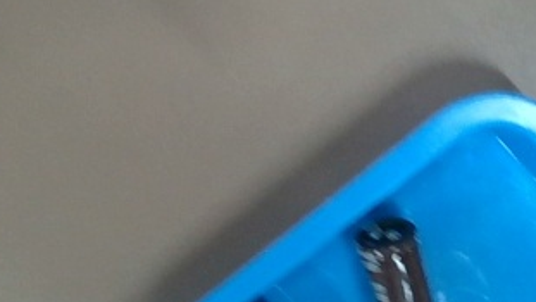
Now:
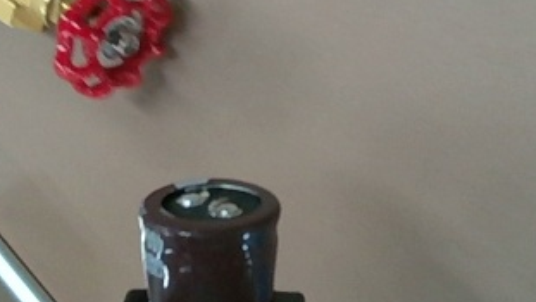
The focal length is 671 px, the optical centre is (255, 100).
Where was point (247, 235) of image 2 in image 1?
moved
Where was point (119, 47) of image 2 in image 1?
out of view
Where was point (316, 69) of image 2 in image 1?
out of view
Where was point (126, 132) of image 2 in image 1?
out of view
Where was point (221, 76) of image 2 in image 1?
out of view
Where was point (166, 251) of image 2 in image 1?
moved
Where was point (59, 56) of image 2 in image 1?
out of view
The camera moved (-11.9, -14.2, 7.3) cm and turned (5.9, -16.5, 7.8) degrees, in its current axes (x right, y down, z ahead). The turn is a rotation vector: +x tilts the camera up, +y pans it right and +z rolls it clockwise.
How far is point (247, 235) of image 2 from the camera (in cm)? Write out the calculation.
Match in image 1: it moved, so can't triangulate
Estimated depth ≈ 13.4 cm
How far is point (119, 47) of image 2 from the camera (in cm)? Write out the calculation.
Match in image 1: out of view, so can't triangulate
Estimated depth ≈ 25.1 cm
